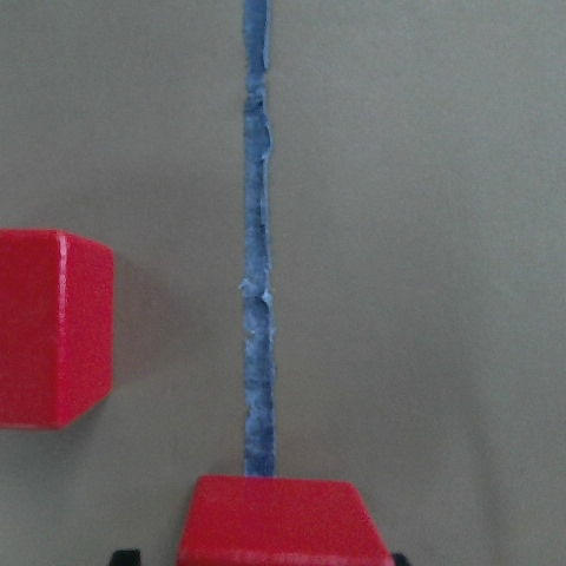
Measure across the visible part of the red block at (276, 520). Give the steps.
True size: about 4.9 cm
Edges: (186, 520), (373, 520)
Size in the image = 373 - 186 = 187 px
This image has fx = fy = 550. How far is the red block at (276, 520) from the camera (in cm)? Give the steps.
Distance = focal length * true size / size in the image = 550 * 4.9 / 187 = 14.4 cm
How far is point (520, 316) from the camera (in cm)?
17.1
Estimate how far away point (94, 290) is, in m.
0.158
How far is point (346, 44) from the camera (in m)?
0.176
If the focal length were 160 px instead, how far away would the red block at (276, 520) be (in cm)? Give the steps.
Distance = focal length * true size / size in the image = 160 * 4.9 / 187 = 4.2 cm
